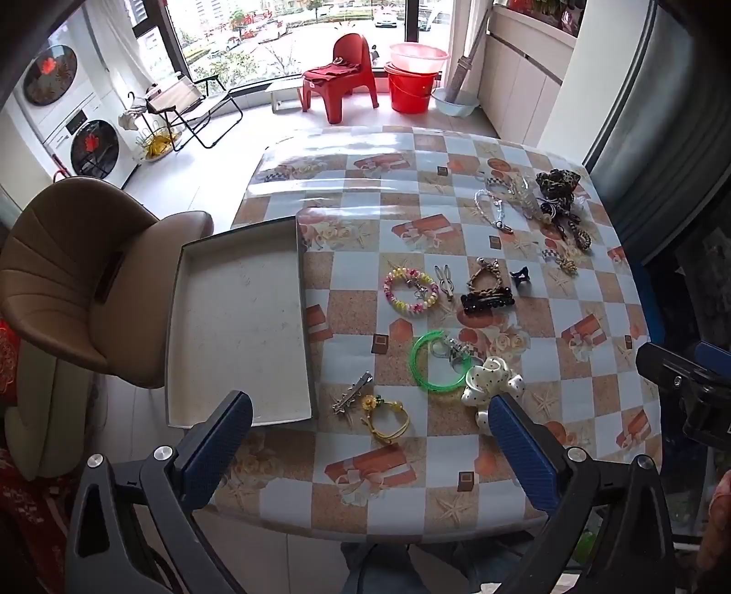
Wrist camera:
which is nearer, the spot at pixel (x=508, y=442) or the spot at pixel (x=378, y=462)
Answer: the spot at pixel (x=508, y=442)
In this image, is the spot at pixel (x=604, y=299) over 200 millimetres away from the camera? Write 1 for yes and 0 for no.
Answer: 1
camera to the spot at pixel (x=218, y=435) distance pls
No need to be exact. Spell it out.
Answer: eighty-three millimetres
